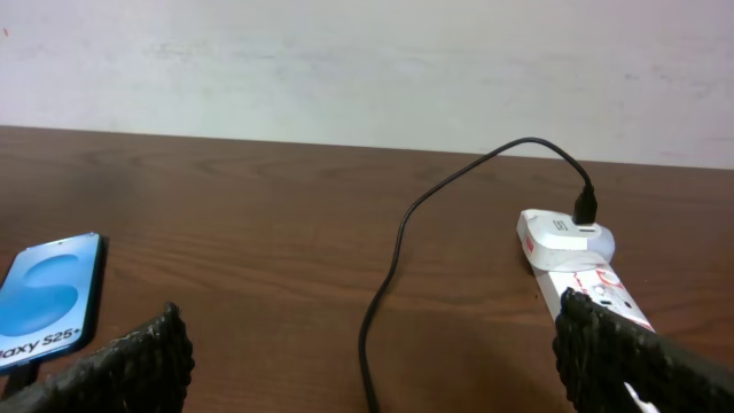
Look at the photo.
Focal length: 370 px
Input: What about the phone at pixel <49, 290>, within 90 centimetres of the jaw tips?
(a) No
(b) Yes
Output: b
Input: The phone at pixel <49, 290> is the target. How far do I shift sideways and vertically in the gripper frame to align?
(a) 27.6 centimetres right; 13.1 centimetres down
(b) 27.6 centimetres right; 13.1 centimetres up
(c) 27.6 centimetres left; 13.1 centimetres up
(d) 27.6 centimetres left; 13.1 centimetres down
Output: d
